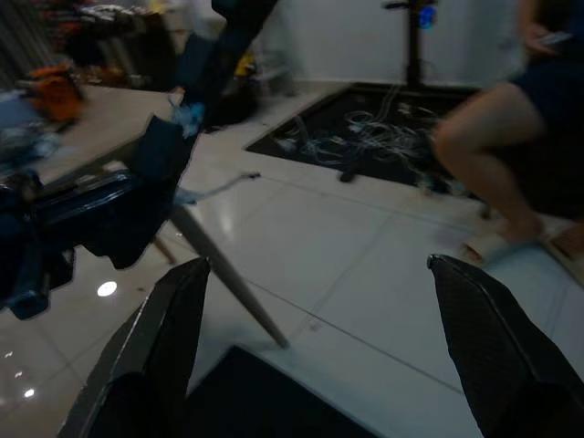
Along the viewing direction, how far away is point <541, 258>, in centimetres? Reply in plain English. Seen from the camera, point <541, 258> lies at a depth of 102.0 centimetres.
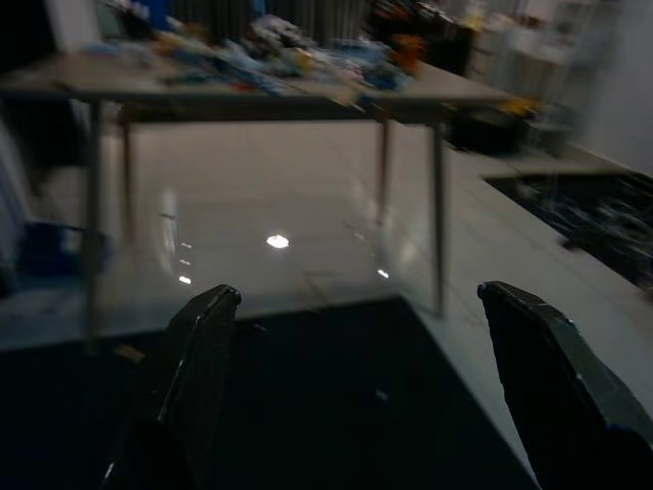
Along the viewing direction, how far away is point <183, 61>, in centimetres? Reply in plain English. Seen from the camera, point <183, 61> lies at a depth of 112.1 centimetres.
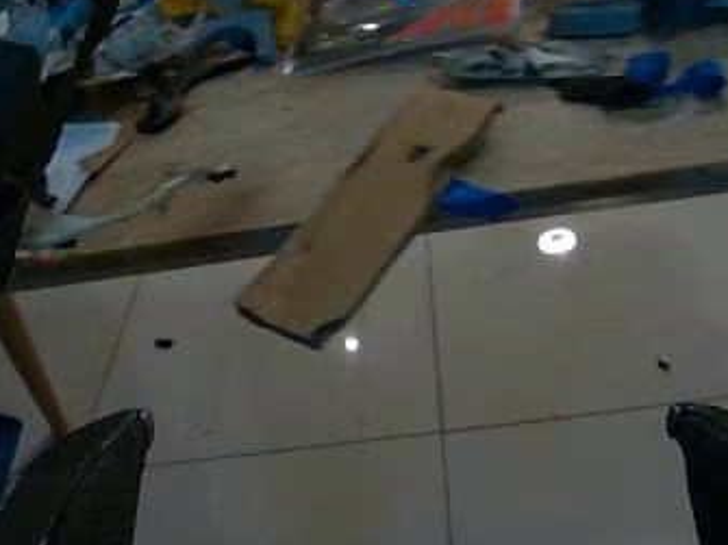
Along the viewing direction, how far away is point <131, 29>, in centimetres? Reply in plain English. Seen from the camera, point <131, 29> lies at a depth of 52.6 centimetres.
